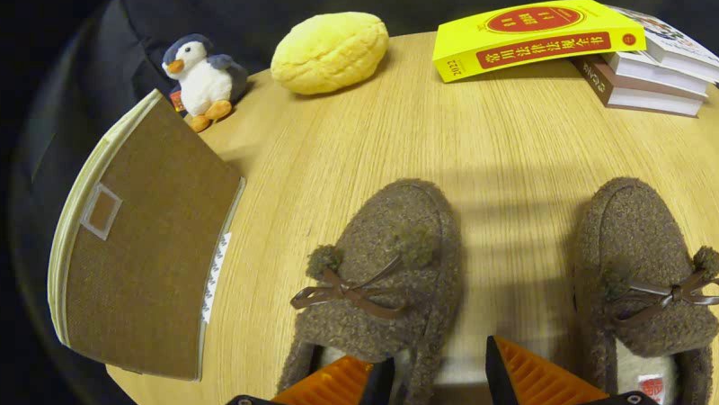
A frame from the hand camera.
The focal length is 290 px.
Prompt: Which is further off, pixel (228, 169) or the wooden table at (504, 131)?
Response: Measured from the camera, the farther of pixel (228, 169) and the wooden table at (504, 131) is pixel (228, 169).

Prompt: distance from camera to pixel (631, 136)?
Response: Pixel (631, 136) lies at roughly 195 mm from the camera.

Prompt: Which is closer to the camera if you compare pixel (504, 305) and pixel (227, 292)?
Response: The nearer to the camera, of pixel (504, 305) and pixel (227, 292), is pixel (504, 305).

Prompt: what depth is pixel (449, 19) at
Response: Seen from the camera, pixel (449, 19) lies at a depth of 459 mm.

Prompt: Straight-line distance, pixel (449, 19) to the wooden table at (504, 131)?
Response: Going straight from pixel (449, 19) to the wooden table at (504, 131) covers 396 mm.

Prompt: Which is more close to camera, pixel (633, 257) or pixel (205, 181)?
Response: Out of pixel (633, 257) and pixel (205, 181), closest to the camera is pixel (633, 257).

